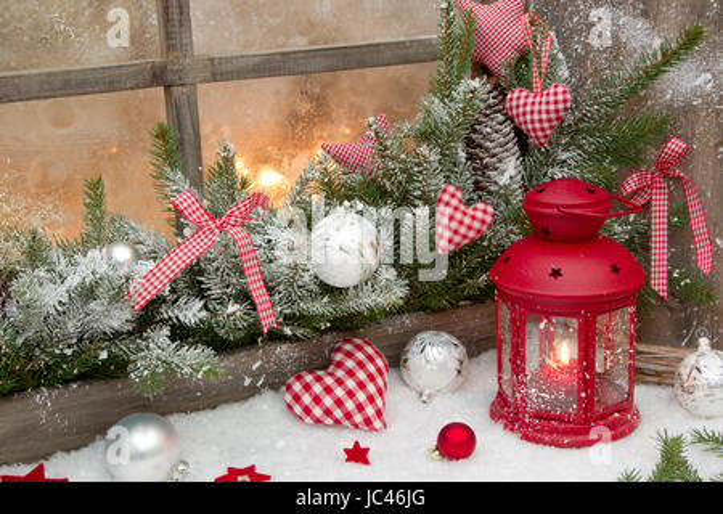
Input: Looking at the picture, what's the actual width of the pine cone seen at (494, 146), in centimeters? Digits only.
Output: 4.6
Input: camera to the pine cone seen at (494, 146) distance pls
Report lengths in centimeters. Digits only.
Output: 108.3
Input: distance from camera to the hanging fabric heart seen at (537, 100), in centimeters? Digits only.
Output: 102.8
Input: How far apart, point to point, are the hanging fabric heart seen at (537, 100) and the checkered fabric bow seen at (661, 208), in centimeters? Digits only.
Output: 13.7
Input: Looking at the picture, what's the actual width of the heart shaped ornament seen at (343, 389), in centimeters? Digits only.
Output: 8.5
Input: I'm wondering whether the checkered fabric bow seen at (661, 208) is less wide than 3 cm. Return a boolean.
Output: false
